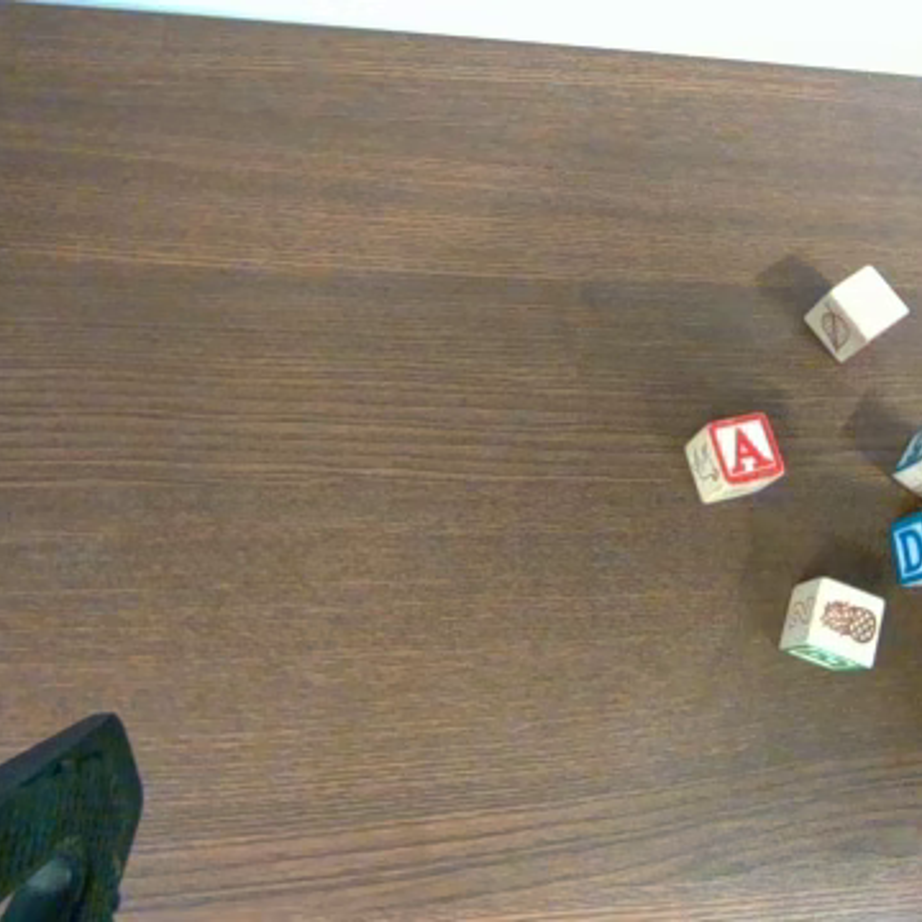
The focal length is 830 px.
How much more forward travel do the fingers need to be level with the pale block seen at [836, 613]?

Approx. 21.9 cm.

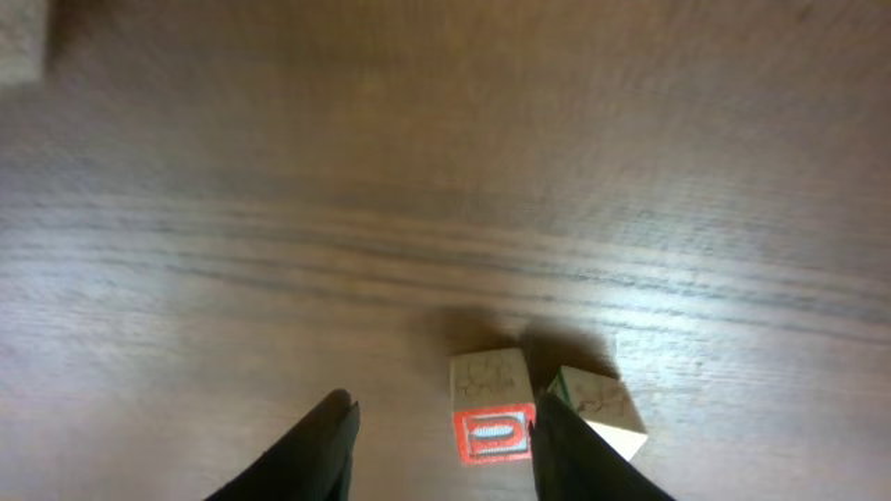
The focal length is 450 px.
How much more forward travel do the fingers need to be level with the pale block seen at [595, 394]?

Approx. 6.6 cm.

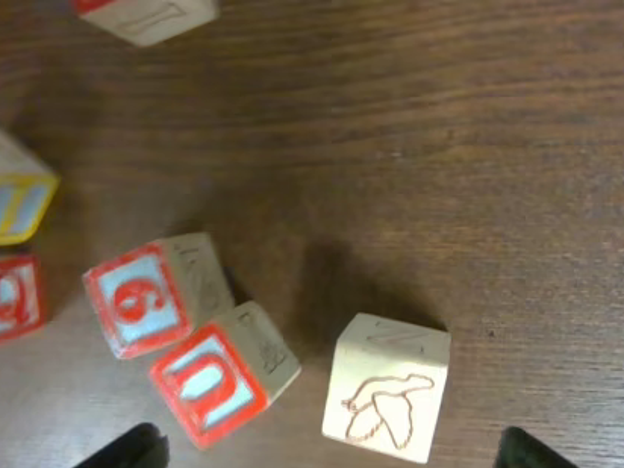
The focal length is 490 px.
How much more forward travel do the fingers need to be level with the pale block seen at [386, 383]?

Approx. 3.6 cm.

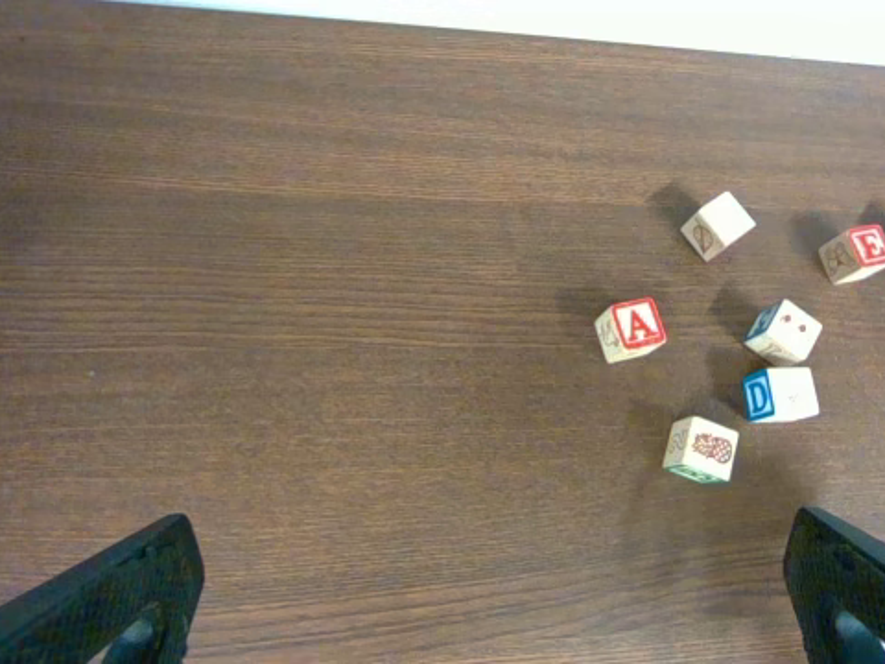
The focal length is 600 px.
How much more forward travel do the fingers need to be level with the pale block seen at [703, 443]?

Approx. 21.9 cm.

